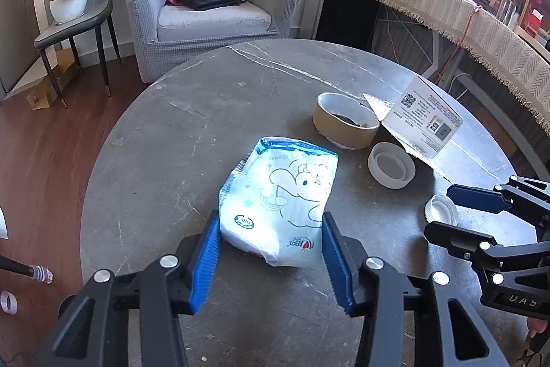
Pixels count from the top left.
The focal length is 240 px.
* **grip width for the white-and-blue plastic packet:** 6 cm
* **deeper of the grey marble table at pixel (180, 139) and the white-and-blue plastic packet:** The grey marble table
